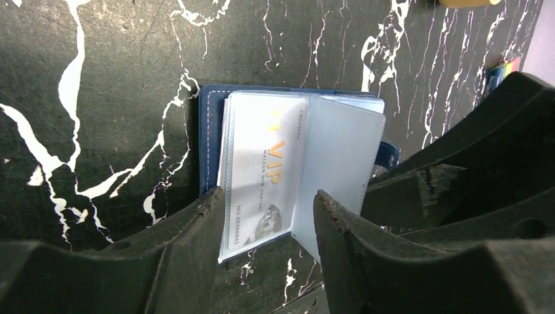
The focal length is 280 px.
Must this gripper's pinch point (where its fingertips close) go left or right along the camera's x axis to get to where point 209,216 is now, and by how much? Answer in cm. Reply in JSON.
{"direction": "left", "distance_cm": 2.3}

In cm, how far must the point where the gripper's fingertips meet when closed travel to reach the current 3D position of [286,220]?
4.7

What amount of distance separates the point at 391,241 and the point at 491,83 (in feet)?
1.548

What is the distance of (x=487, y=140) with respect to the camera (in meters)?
0.138

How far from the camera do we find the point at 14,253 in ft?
0.109

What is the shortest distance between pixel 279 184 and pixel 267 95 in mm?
55

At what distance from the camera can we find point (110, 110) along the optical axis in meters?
0.116

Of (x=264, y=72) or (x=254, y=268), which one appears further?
(x=254, y=268)

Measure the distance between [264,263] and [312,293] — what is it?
85 mm

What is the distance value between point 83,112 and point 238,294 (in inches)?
5.83

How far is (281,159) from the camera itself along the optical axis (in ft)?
0.555

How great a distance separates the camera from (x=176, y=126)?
13.5 cm

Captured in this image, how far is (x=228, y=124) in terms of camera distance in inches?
5.48

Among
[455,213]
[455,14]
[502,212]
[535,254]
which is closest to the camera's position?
[535,254]

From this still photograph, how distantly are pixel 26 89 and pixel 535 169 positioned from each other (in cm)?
21.4

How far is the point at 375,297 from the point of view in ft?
0.204

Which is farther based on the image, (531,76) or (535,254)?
(531,76)

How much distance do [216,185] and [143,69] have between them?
0.064m

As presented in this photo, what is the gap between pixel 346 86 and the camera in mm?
210

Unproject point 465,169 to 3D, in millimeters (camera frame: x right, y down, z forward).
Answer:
(102, 5, 148)

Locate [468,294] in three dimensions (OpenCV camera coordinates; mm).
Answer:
(27, 18, 38)

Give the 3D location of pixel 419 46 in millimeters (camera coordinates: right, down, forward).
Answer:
(139, -107, 265)

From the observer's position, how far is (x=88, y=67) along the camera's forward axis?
0.351ft

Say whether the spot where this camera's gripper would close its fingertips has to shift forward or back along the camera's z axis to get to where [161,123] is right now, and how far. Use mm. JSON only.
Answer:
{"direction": "back", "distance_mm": 19}

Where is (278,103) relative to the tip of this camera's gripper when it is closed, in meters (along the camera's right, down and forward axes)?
(0.006, -0.048, 0.006)

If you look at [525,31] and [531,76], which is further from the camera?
[525,31]

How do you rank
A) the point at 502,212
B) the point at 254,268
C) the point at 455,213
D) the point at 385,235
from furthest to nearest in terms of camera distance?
the point at 254,268
the point at 455,213
the point at 502,212
the point at 385,235
